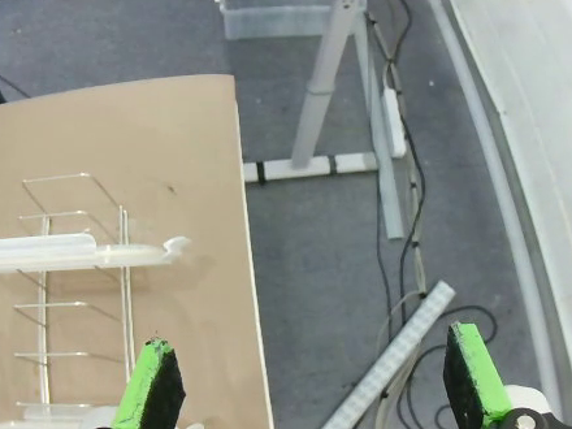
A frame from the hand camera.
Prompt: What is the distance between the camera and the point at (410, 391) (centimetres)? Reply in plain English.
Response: In camera coordinates, the point at (410, 391) has a depth of 146.2 centimetres.

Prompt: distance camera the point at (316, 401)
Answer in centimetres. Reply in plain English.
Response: Relative to the camera, the point at (316, 401) sits at a depth of 140.9 centimetres.

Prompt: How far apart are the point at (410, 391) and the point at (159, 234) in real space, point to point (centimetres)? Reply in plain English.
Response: distance from the point at (410, 391) to the point at (159, 234) is roughly 126.3 centimetres

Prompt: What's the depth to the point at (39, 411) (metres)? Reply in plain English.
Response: The estimated depth of the point at (39, 411) from the camera is 0.388 metres.

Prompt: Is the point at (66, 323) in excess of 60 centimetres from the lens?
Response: No

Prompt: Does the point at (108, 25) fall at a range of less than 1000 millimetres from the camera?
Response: No

